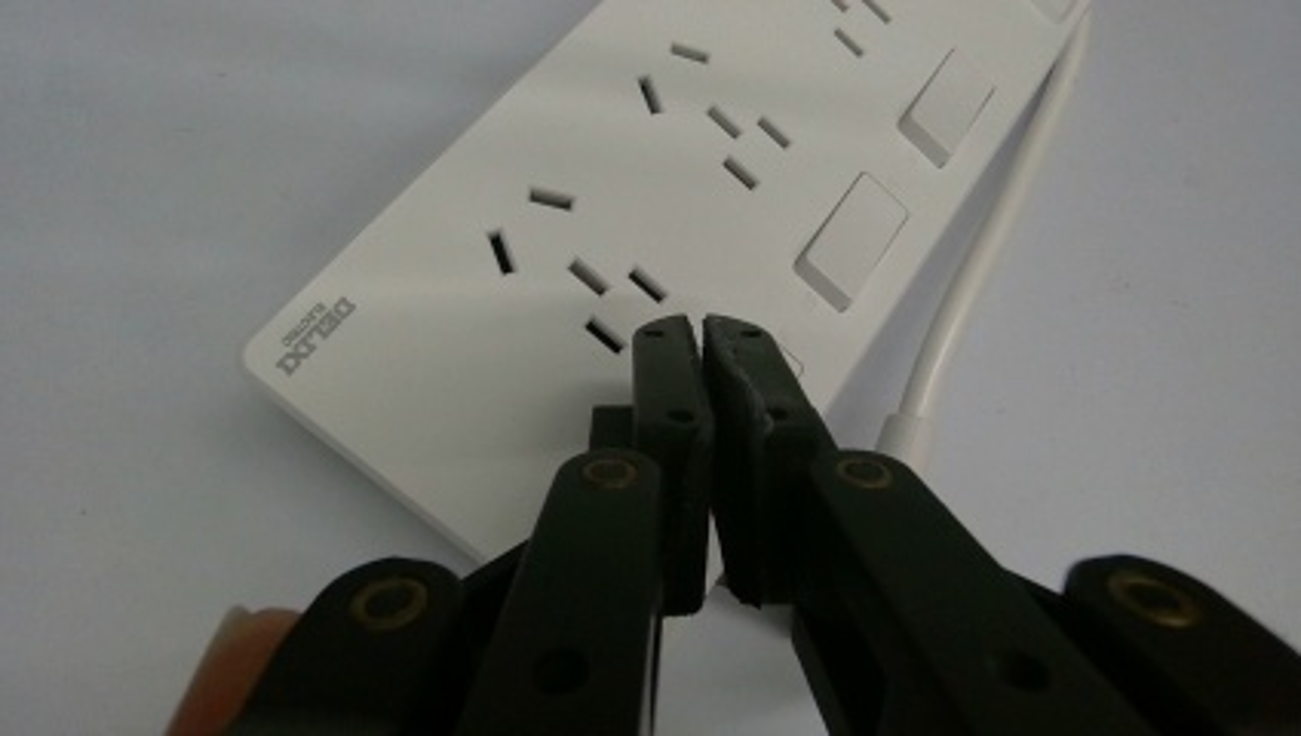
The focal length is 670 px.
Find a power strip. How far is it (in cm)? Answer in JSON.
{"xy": [725, 164], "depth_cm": 13.1}
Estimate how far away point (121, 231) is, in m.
0.122
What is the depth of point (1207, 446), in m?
0.188
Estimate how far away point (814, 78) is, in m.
0.141
